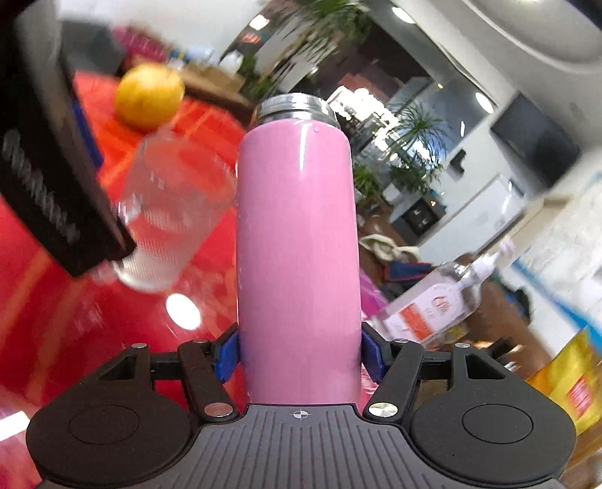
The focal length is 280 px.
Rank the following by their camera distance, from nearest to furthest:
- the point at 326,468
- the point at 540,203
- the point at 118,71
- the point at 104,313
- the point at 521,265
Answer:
the point at 326,468 → the point at 104,313 → the point at 118,71 → the point at 521,265 → the point at 540,203

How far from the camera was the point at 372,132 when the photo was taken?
10.219 feet

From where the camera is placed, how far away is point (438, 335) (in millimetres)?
300

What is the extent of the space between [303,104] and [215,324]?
173mm

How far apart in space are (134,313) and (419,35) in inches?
147.96

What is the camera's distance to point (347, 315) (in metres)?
0.099

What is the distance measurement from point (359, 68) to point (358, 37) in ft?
1.374

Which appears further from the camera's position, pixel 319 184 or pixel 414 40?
pixel 414 40

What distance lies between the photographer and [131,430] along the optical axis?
0.042 m

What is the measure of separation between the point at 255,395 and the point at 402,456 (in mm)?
71

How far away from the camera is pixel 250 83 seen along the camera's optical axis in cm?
221.5

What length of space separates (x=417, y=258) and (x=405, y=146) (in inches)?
73.30

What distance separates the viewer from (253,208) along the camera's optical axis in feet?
0.320

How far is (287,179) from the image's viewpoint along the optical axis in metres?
0.099

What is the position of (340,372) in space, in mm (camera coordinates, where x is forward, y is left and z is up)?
(97, -14, -41)

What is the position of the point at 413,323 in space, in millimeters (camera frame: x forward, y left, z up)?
(307, -131, -74)

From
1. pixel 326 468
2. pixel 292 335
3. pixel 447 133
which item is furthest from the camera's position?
pixel 447 133

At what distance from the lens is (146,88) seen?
0.786 feet

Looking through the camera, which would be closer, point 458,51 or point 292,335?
point 292,335

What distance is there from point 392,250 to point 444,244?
1.385 meters

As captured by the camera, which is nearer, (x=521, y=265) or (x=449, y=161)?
(x=521, y=265)

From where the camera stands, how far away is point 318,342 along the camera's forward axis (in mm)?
93

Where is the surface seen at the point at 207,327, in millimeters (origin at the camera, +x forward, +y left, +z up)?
(206, 74, -52)
